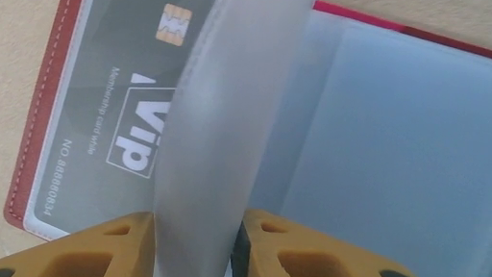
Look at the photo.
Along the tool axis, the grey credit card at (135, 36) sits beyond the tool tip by 4.3 centimetres.
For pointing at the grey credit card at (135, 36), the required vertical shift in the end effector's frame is up.
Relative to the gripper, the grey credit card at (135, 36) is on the left.
